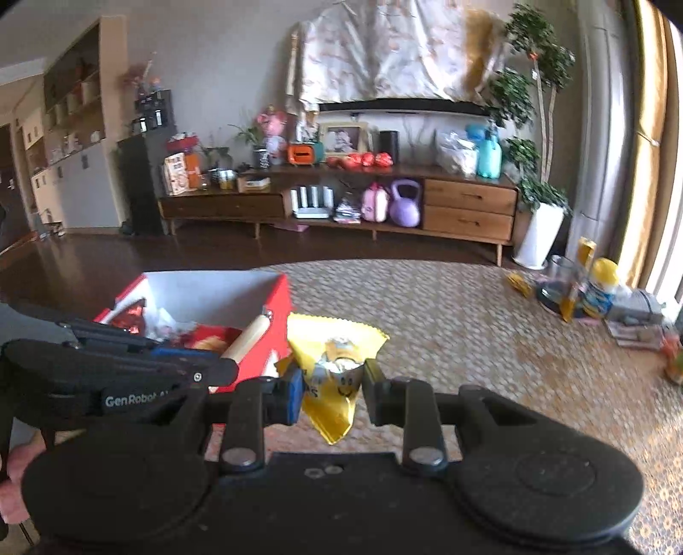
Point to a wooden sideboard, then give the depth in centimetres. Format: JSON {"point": [469, 209], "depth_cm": 156}
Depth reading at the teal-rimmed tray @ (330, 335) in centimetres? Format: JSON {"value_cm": null}
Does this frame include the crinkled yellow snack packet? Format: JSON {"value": true}
